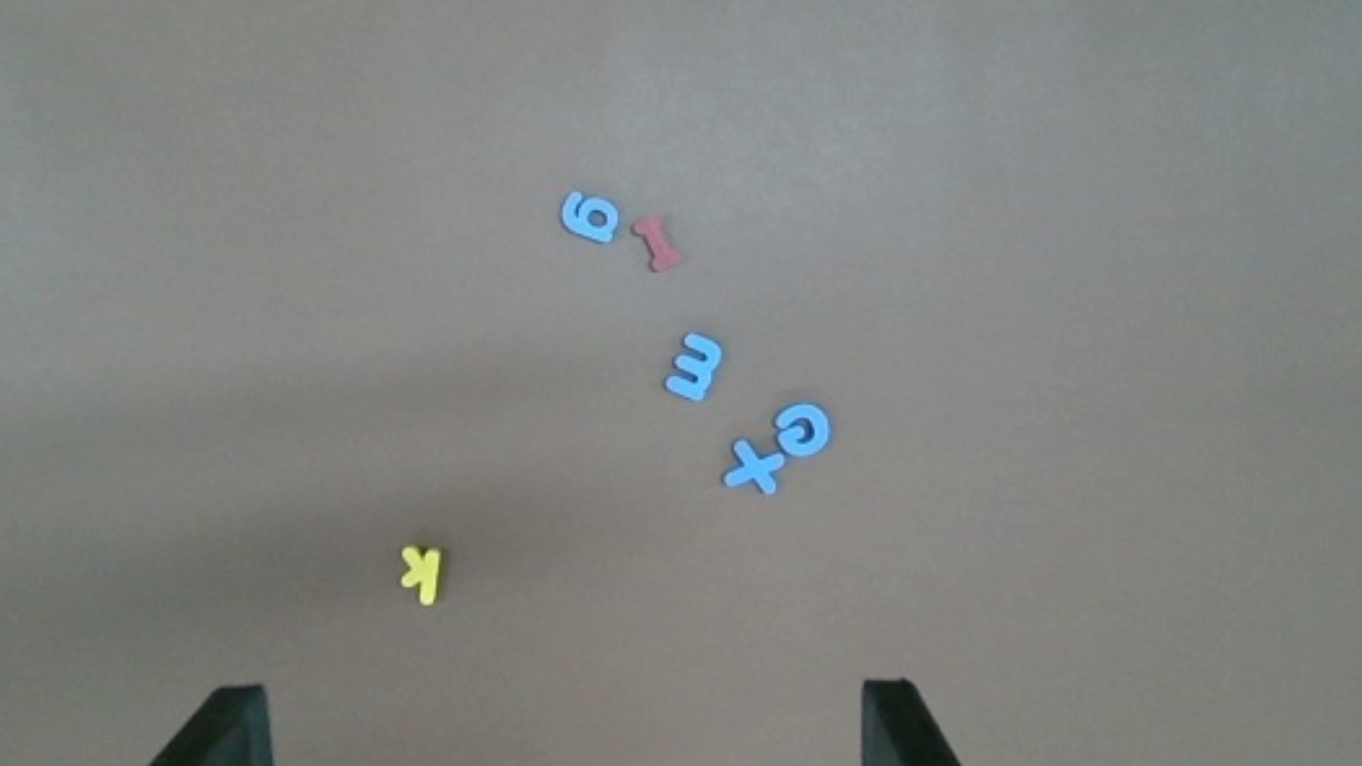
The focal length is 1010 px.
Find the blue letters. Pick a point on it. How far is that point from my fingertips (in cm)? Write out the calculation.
Where the fingertips would meet: pixel (570, 697), depth ≈ 16.4 cm
Blue letters: pixel (691, 364), depth ≈ 61.2 cm
Forward = object depth − fingertip depth = 61.2 − 16.4 = 44.8 cm
Right of the fingertips ≈ 4.4 cm
Down from the fingertips ≈ -3.9 cm
Straight-line distance = √(forward² + right² + down²) = √(44.8² + 4.4² + (-3.9)²) = 45.2 cm
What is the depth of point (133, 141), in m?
0.599
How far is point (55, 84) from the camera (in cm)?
59.5
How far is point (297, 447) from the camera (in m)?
0.620
